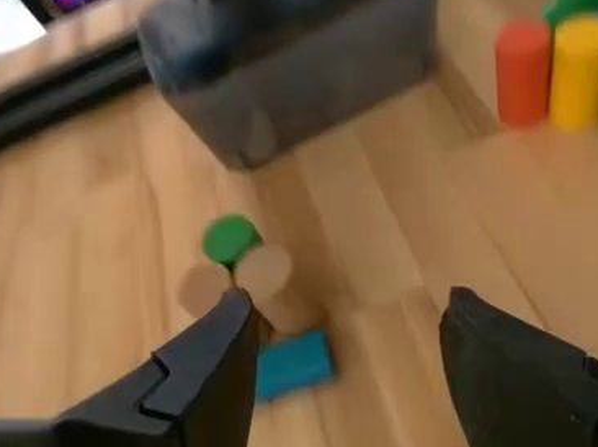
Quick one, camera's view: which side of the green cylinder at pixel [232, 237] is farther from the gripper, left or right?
Left
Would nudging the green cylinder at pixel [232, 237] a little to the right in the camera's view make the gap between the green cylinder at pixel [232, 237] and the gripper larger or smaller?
Smaller
